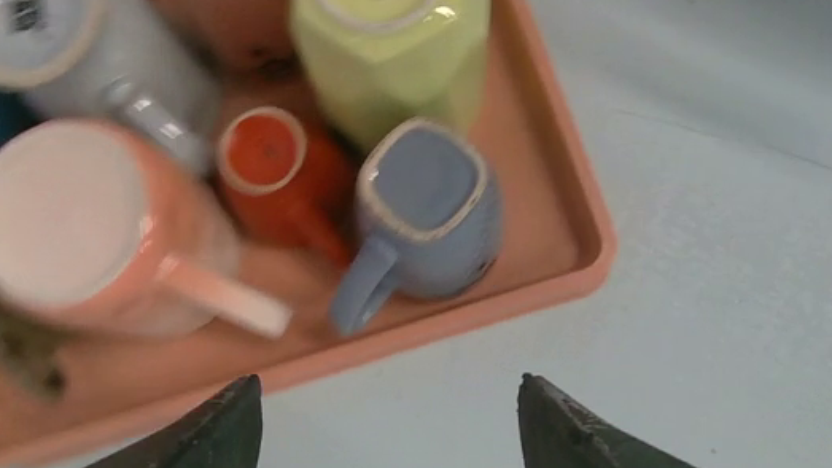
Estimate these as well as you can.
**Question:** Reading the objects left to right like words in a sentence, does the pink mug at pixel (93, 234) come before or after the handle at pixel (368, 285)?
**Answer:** before

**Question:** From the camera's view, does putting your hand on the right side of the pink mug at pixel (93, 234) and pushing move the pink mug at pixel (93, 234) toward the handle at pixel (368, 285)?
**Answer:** no

